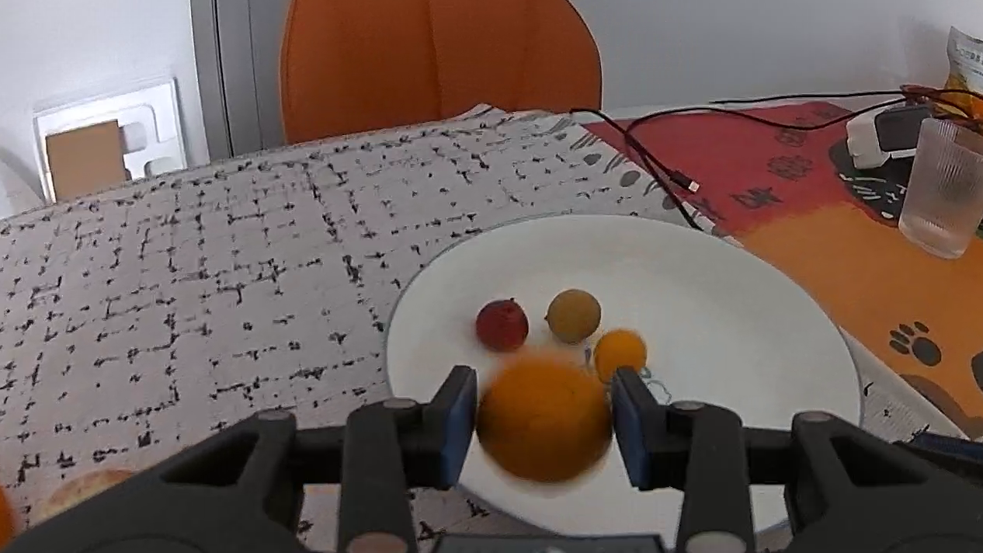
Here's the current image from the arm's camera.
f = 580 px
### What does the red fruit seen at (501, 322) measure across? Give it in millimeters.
25 millimeters

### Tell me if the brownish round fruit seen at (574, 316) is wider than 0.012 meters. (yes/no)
yes

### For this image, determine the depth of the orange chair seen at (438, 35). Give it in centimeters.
77.1 centimeters

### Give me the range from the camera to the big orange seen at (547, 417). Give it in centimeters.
12.4 centimeters

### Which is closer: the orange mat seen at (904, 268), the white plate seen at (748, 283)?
the white plate

